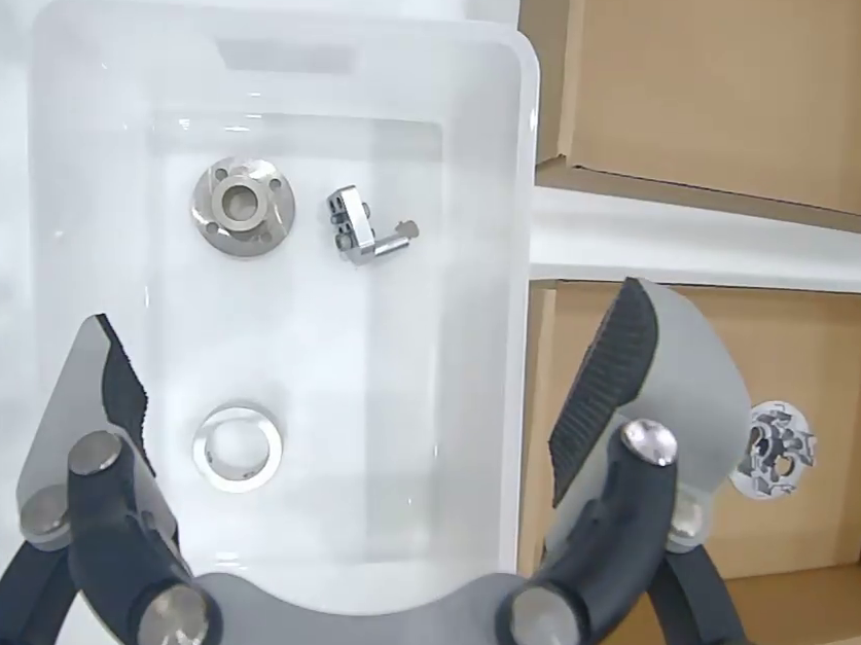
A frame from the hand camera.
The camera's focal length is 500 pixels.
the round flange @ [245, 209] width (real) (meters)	0.057
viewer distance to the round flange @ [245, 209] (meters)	0.277
